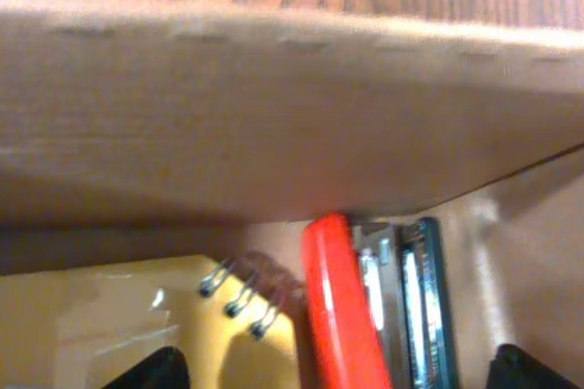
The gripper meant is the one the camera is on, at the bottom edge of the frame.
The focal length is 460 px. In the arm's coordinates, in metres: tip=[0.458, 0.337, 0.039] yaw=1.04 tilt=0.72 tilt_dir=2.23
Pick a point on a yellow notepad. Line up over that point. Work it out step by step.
Yellow notepad: at (46, 332)
Spot straight below the gripper: (300, 370)
Error right in the picture ≈ -0.062 m
Error up in the picture ≈ 0.010 m
Picture right, in the arm's axes = (cos(yaw), sin(yaw)) = (cos(1.04), sin(1.04)) = (0.506, 0.862)
Picture up, in the arm's axes = (-sin(yaw), cos(yaw)) = (-0.862, 0.506)
Move = error right * picture right + error up * picture up = -0.062 * (0.506, 0.862) + 0.010 * (-0.862, 0.506) = (-0.040, -0.048) m
New position = tip + move = (0.458, 0.337) + (-0.040, -0.048) = (0.418, 0.289) m
Distance to move = sqrt((-0.040)^2 + (-0.048)^2) = 0.062 m
Lined up before the move (within 0.02 m)? 0.062 >= 0.02, so no
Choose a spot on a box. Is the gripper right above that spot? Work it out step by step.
Box: at (120, 132)
Spot straight below the gripper: (300, 370)
Error right in the picture ≈ -0.042 m
Error up in the picture ≈ 0.039 m
Picture right, in the arm's axes = (cos(yaw), sin(yaw)) = (cos(1.04), sin(1.04)) = (0.506, 0.862)
Picture up, in the arm's axes = (-sin(yaw), cos(yaw)) = (-0.862, 0.506)
Move = error right * picture right + error up * picture up = -0.042 * (0.506, 0.862) + 0.039 * (-0.862, 0.506) = (-0.055, -0.016) m
New position = tip + move = (0.458, 0.337) + (-0.055, -0.016) = (0.403, 0.321) m
Distance to move = sqrt((-0.055)^2 + (-0.016)^2) = 0.057 m
Lined up (within 0.02 m)? 0.057 >= 0.02, so no
